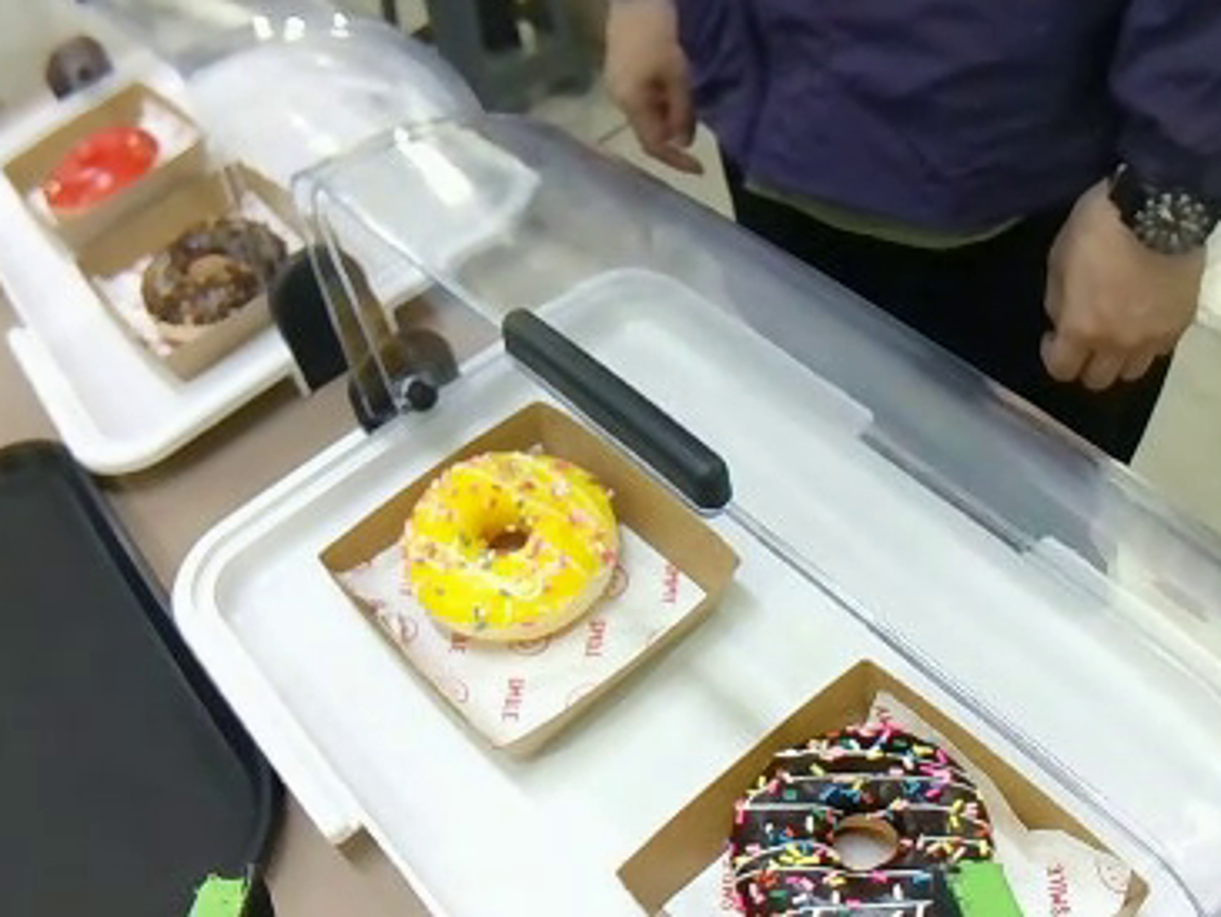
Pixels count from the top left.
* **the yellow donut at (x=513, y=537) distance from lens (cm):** 52.6
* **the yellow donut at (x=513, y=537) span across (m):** 0.092
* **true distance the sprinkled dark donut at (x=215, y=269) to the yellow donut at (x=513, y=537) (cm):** 30.0
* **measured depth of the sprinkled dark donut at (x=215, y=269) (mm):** 679
